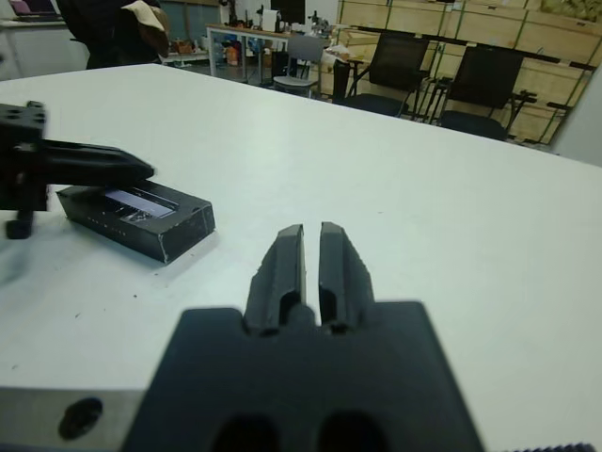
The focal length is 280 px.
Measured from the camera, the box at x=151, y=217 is 20.4 centimeters away.
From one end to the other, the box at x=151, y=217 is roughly 11.8 centimeters.
